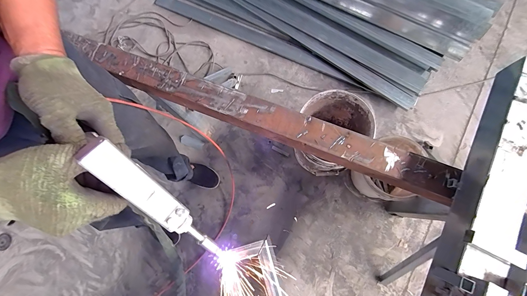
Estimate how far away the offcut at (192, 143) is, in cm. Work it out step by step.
Edges: (179, 138), (203, 146)
Real size: about 14.3 cm
Size in the image = sqrt((203 - 179)^2 + (146 - 138)^2) = 25 px
Focal length: about 240 px
Depth = focal length * real size / size in the image = 240 * 14.3 / 25 = 137.3 cm
